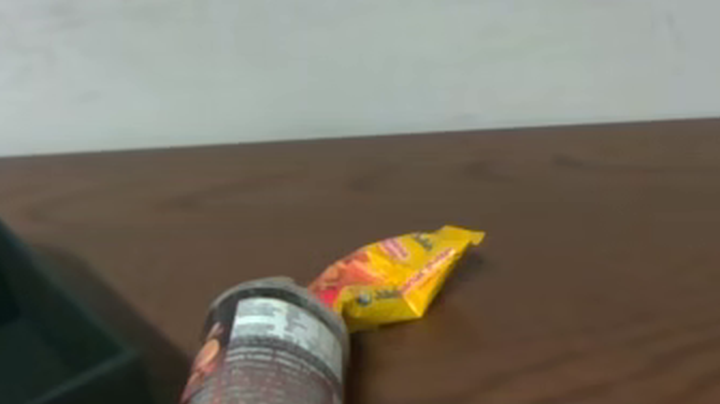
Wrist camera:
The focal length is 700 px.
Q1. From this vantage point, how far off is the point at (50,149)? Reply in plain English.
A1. That's 623 mm.

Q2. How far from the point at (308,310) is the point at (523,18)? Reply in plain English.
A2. 356 mm

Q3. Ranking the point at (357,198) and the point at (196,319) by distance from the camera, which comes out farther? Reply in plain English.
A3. Looks like the point at (357,198).

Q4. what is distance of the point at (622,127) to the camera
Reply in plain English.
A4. That's 596 mm.

